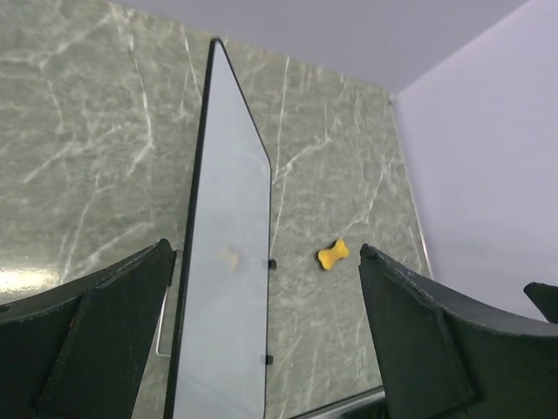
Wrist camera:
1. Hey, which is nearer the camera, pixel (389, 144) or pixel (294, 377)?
pixel (294, 377)
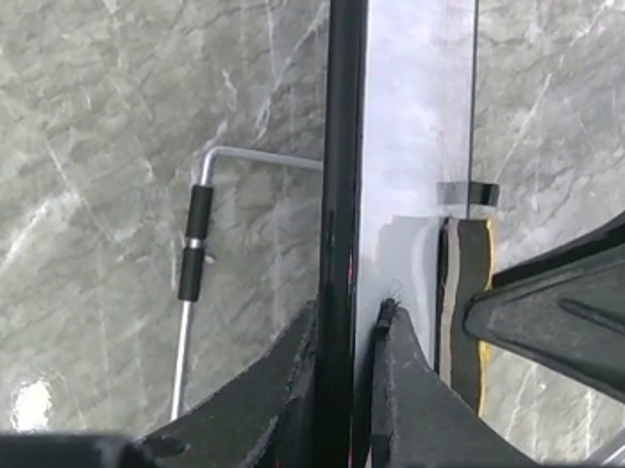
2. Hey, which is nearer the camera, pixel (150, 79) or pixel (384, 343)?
pixel (384, 343)
